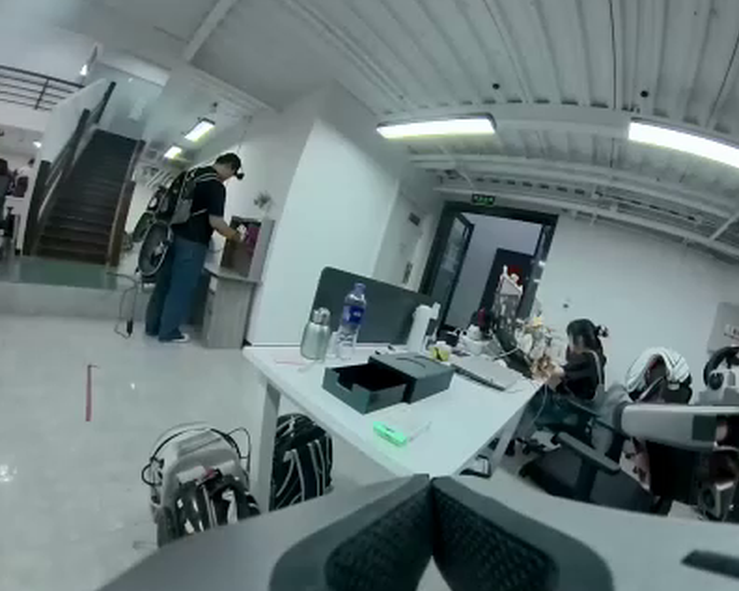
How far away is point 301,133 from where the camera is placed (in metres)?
2.766

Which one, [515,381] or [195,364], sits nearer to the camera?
[515,381]

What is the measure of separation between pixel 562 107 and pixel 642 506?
2778 mm

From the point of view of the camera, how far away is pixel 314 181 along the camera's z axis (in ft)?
9.383

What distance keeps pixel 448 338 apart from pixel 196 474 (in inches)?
50.17

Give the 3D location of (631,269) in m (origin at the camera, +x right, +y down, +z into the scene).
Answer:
(3.274, -0.478, 2.663)

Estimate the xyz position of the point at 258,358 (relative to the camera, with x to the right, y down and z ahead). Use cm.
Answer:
(-27.7, 14.9, 68.1)

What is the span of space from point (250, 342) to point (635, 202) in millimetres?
4612

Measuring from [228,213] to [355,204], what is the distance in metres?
1.576

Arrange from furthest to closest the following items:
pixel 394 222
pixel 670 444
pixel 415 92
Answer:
1. pixel 394 222
2. pixel 415 92
3. pixel 670 444

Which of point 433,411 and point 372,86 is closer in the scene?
point 433,411

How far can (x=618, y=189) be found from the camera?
2.432 m

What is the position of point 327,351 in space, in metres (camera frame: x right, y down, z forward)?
(-0.122, 0.157, 0.800)

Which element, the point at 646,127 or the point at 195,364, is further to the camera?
the point at 195,364

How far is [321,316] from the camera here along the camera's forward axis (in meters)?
0.774

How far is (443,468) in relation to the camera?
0.375 m

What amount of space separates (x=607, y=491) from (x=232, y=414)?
198.3 centimetres

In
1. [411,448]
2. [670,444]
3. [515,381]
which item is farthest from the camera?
[515,381]

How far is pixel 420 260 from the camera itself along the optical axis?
4519 mm

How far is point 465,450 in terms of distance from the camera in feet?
1.451

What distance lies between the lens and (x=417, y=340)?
1182 mm

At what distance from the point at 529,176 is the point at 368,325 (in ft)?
10.971

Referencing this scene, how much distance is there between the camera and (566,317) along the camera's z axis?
312.1cm
